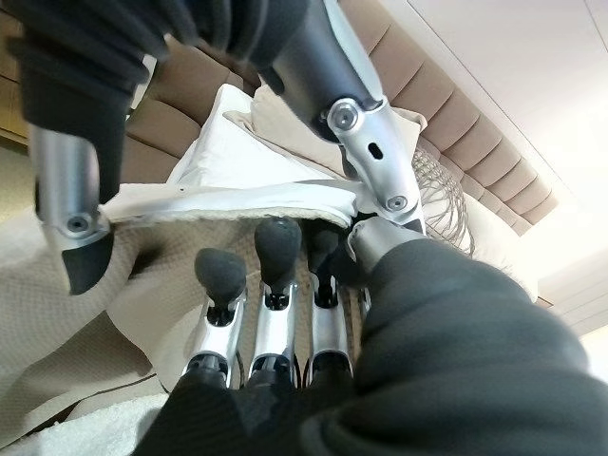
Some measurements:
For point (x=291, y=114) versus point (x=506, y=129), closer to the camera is point (x=291, y=114).
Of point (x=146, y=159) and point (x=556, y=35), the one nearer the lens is point (x=146, y=159).
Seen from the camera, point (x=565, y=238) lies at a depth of 204.1 cm.
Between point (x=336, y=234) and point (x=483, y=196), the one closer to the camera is point (x=336, y=234).
